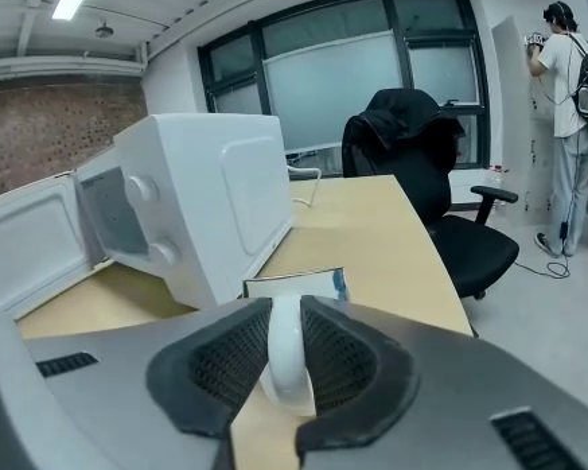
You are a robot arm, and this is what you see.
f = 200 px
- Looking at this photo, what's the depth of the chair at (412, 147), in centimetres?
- Somewhere near 78.8 cm.
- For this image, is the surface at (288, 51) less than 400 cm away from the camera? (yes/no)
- yes
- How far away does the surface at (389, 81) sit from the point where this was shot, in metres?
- Somewhere near 1.613 m.
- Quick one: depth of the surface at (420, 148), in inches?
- 31.0 in.
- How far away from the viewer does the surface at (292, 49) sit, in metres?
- Close to 1.740 m.
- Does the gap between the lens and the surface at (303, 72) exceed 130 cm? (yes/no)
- yes
